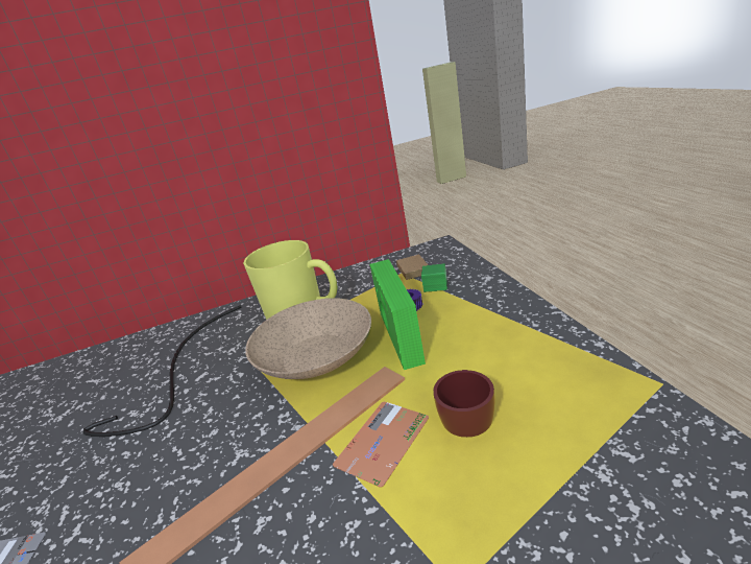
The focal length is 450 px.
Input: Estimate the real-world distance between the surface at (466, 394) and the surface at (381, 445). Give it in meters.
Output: 0.095
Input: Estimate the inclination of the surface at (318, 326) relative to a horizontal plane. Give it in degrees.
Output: 36
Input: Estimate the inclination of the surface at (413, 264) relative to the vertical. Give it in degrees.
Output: 89
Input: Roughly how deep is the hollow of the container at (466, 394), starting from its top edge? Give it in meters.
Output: 0.032
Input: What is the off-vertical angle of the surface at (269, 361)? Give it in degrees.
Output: 52
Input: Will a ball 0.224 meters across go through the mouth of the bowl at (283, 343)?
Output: no
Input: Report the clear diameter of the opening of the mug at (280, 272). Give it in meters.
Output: 0.083
